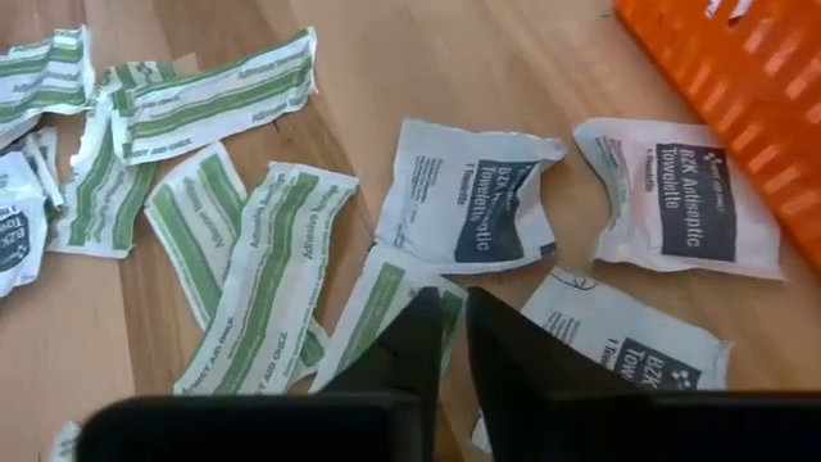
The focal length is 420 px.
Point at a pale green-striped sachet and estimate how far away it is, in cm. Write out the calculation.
Position in the image: (177, 114)
Opposite edges: (113, 137), (311, 67)
Apparent size = √((311 - 113)² + (137 - 67)²) = 210 px
Physical size ≈ 8.0 cm
Depth = focal length × physical size / apparent size = 420 × 8.0 / 210 = 16.0 cm
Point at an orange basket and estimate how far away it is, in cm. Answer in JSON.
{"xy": [739, 64], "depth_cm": 10.4}
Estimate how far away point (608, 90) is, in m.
0.137
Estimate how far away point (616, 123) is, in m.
0.130
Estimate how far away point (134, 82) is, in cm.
16.5
